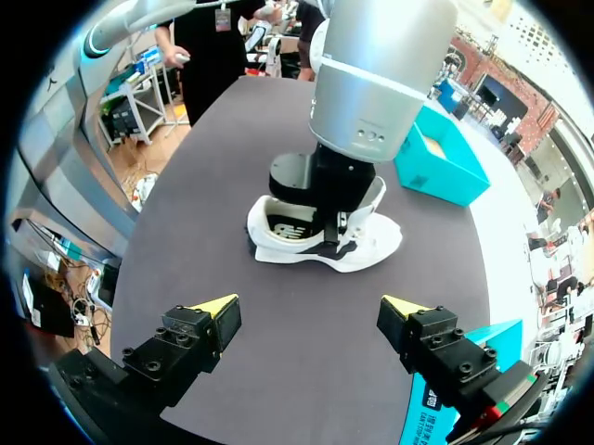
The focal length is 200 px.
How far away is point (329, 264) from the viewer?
34.3 centimetres

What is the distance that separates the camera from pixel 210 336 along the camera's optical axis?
70 millimetres

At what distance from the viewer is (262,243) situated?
292mm

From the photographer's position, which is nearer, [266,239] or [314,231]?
[266,239]

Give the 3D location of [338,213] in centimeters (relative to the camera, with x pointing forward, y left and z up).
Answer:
(24.0, -3.4, 1.7)

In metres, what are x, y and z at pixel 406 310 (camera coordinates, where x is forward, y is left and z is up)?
(0.084, -0.048, -0.042)

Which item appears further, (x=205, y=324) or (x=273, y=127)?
(x=273, y=127)

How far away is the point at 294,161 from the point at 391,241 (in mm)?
227

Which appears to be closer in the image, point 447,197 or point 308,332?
point 308,332

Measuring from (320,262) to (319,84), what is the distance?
0.293 metres

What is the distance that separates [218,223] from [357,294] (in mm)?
301

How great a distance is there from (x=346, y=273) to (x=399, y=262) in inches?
5.04

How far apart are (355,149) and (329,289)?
10.15 inches

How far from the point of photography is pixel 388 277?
1.205 feet

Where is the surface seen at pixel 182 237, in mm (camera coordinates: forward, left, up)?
(329, 255, -20)

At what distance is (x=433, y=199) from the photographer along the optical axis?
502 mm

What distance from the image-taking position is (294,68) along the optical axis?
1.648 metres

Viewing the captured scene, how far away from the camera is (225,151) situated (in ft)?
1.462

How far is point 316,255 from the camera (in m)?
0.326

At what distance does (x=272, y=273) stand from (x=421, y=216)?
1.312 ft

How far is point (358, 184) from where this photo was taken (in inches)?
7.84

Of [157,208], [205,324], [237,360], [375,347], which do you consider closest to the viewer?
[205,324]

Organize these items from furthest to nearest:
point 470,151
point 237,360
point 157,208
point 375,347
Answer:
point 470,151 → point 157,208 → point 375,347 → point 237,360
